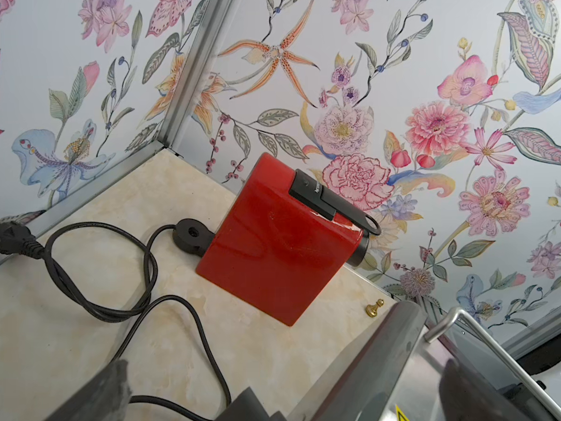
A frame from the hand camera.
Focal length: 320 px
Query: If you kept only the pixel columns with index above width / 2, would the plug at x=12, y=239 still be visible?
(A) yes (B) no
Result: B
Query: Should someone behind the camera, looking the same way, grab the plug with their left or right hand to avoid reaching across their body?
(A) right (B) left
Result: B
